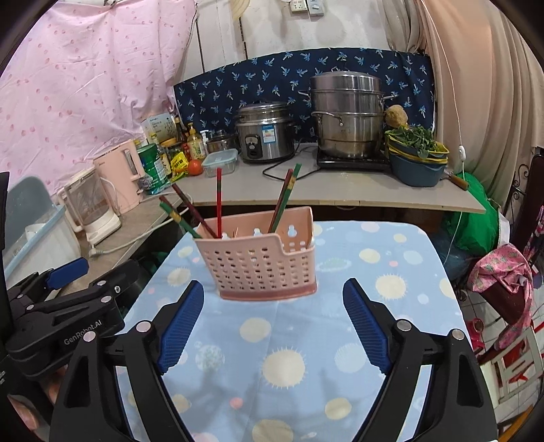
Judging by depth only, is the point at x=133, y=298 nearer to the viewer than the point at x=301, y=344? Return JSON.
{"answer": false}

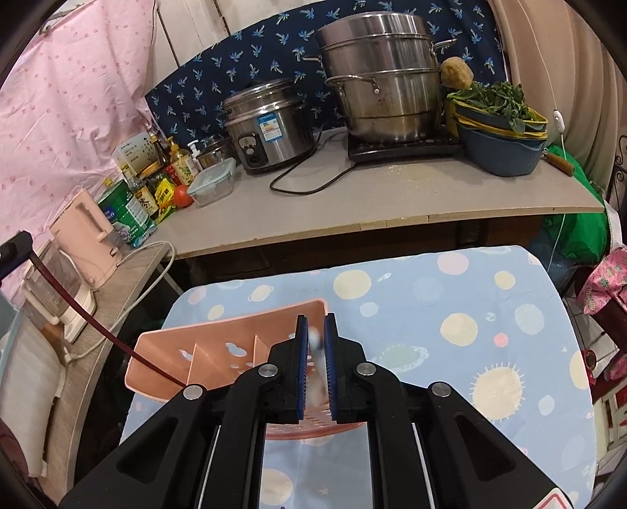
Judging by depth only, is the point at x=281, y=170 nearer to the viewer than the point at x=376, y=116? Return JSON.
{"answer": false}

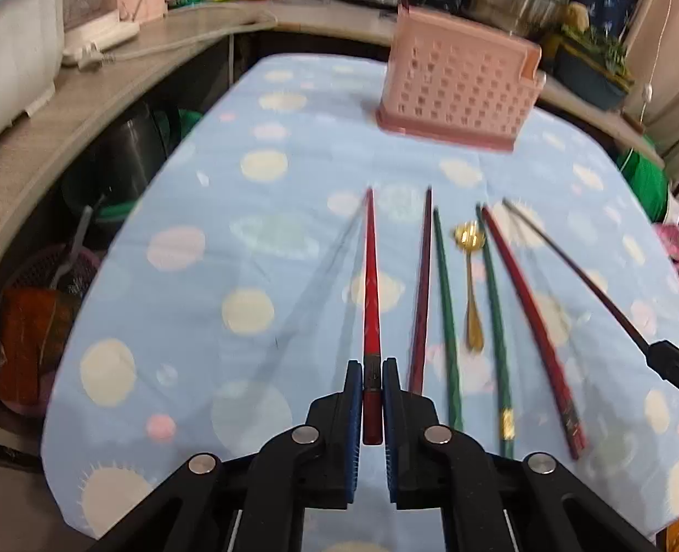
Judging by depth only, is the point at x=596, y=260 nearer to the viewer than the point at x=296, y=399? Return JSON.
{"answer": false}

